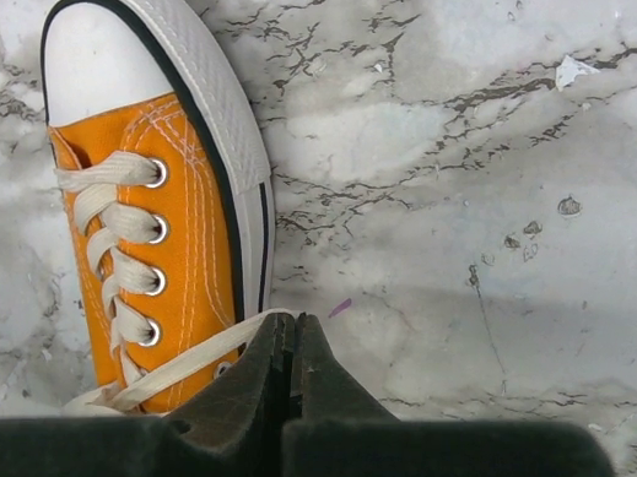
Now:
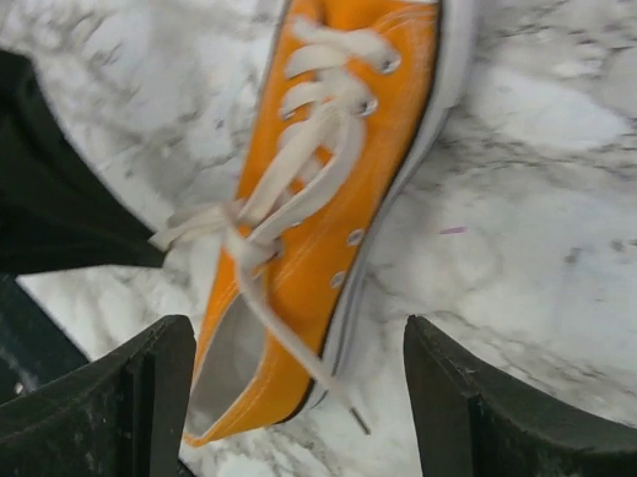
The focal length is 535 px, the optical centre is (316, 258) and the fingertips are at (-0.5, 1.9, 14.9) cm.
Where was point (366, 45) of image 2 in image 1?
[122, 168]
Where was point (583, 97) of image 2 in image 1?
[387, 106]
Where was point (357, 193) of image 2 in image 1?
[195, 323]
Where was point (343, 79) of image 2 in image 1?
[119, 213]
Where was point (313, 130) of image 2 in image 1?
[116, 280]
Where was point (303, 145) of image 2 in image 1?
[122, 299]
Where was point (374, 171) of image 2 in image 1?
[205, 291]
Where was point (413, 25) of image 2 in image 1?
[161, 123]
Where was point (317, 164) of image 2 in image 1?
[141, 315]
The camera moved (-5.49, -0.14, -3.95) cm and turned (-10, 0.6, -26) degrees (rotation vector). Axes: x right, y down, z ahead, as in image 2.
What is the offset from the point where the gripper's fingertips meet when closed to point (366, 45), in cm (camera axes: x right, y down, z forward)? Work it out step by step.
Match in image 1: (122, 168)
Lens distortion: small
Without the rotation = (122, 168) rotated by (10, -0.6, 26) degrees = (189, -13)
Disparity in x = 189 - 366 = -177 px
Pixels from centre = 189 - 316 = -127 px
Depth = (focal length · move right - pixels from centre · move ahead) / disparity = (535 · (-5.49) - (-127) · (-3.95)) / (-177) = (-2937.15 - 501.65) / (-177) = -3438.8 / (-177) = 19.4 cm
Right of the camera = (x - centre x) · depth / focal length = (366 - 316) · 19.4 / 535 = 1.8 cm
Down from the camera = (y - centre y) · depth / focal length = (45 - 258) · 19.4 / 535 = -7.7 cm
From the fingertips = (right, down, depth) - fingertips = (1.8, -7.7, 19.4) - (-0.5, 1.9, 14.9) = (2.3, -9.6, 4.5) cm
Between the fingers? no
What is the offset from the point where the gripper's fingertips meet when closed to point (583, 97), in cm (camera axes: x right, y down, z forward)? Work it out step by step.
Match in image 1: (387, 106)
Lens distortion: small
Without the rotation = (387, 106) rotated by (10, -0.6, 26) degrees = (470, 52)
Disparity in x = 470 - 583 = -113 px
Pixels from centre = 470 - 316 = 154 px
Depth = (focal length · move right - pixels from centre · move ahead) / disparity = (535 · (-5.49) - 154 · (-3.95)) / (-113) = (-2937.15 - (-608.3)) / (-113) = -2328.85 / (-113) = 20.6 cm
Right of the camera ≈ 10.4 cm
Down from the camera ≈ -6.3 cm
From the fingertips = (right, down, depth) - fingertips = (10.4, -6.3, 20.6) - (-0.5, 1.9, 14.9) = (10.9, -8.2, 5.7) cm
Between the fingers? no
